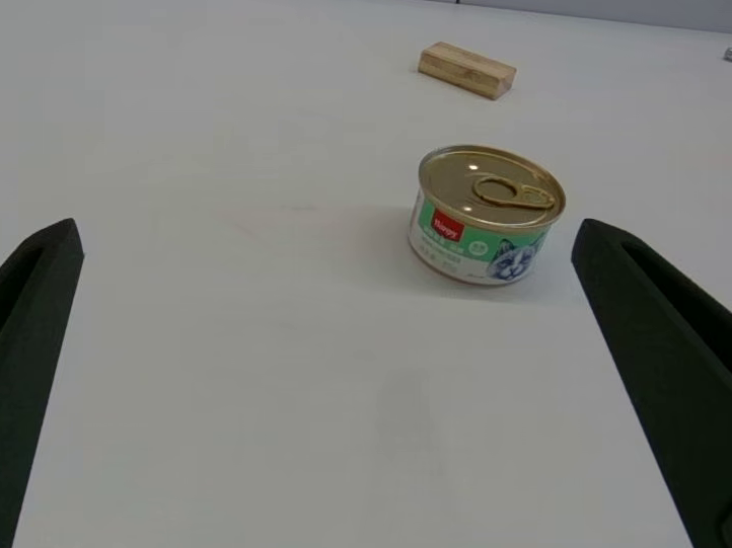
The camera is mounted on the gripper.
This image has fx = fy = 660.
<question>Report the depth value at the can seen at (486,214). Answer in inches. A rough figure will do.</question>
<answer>About 11 inches.</answer>
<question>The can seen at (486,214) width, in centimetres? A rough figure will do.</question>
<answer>About 6 centimetres.</answer>
